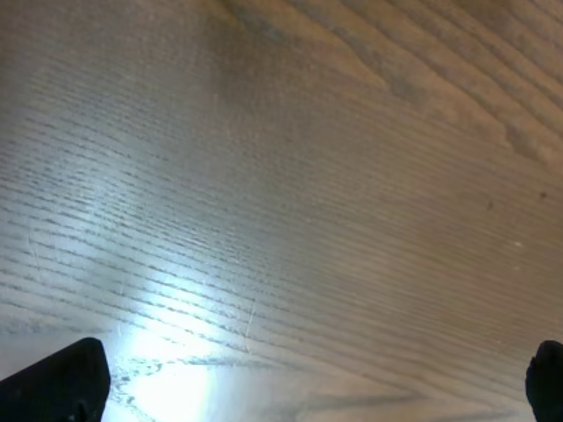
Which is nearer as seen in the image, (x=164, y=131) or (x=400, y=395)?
(x=164, y=131)

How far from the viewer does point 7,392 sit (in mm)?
74

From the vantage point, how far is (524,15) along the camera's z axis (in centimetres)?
23.4

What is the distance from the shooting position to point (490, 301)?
294mm

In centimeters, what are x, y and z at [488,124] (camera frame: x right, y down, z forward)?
(12.3, -5.1, 25.2)

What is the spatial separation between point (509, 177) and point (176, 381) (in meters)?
0.242

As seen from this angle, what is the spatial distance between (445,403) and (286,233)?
0.185 m

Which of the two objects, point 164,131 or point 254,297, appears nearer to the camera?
point 164,131

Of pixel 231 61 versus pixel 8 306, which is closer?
pixel 231 61

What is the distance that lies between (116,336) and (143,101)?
13.5 cm

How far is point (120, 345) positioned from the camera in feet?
0.865

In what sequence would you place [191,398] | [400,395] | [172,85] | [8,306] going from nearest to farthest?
[172,85], [8,306], [191,398], [400,395]

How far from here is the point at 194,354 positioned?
0.895 ft

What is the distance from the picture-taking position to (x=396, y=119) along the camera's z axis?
243mm

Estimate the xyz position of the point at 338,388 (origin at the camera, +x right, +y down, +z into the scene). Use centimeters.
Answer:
(3.9, 12.1, 29.8)

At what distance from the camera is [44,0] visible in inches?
8.04

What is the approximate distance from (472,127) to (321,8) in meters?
0.110

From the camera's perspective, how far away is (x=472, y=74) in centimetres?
24.1

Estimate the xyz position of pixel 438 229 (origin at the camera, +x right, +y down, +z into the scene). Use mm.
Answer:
(98, 12, 270)

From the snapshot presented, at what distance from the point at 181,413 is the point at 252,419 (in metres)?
0.046

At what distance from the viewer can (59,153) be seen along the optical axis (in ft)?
0.740

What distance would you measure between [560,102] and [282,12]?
0.575 ft

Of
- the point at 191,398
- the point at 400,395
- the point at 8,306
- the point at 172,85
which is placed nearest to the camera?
the point at 172,85
